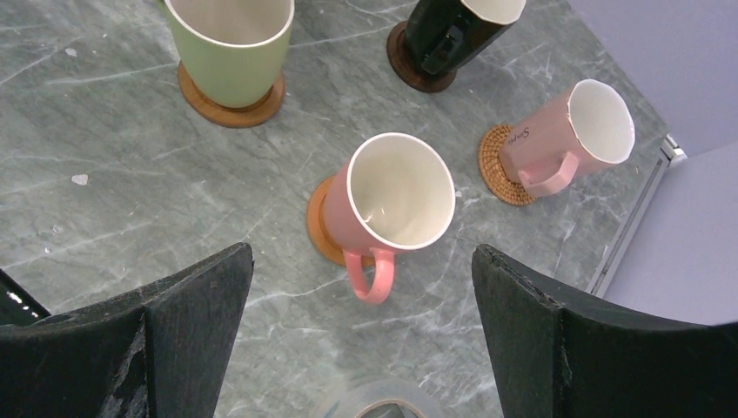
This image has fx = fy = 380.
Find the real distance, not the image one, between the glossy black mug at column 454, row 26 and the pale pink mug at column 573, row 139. 0.141 m
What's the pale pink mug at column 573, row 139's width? 0.076 m
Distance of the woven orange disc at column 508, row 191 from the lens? 0.426 m
